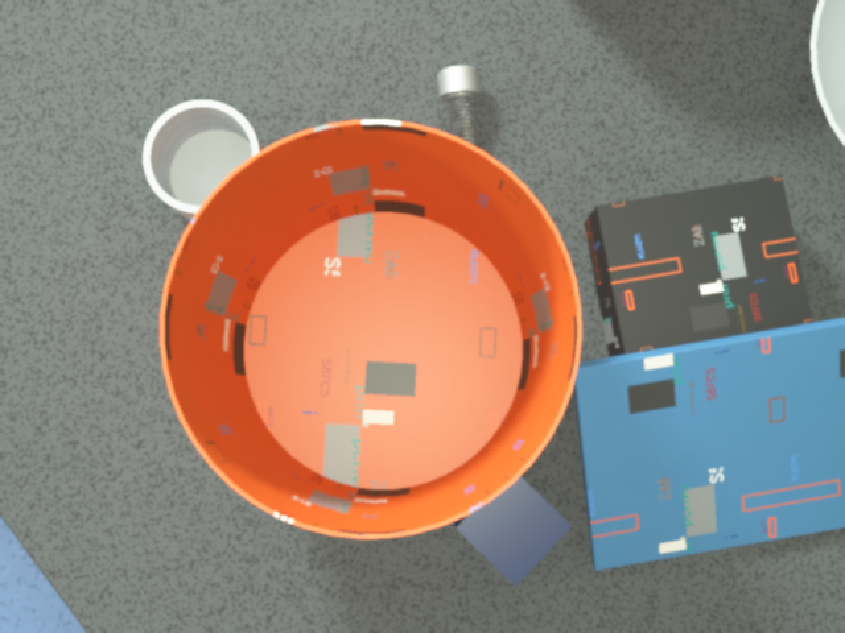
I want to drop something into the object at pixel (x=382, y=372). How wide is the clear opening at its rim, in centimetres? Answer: 18.5
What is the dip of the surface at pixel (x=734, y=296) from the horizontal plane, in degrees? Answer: 0
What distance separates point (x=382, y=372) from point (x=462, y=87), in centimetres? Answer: 17.4
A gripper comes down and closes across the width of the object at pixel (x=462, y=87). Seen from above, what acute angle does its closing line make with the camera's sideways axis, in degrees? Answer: 3
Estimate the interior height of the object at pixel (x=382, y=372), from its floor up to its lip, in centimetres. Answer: 14.5
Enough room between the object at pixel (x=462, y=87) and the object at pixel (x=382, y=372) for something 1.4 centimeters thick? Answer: yes
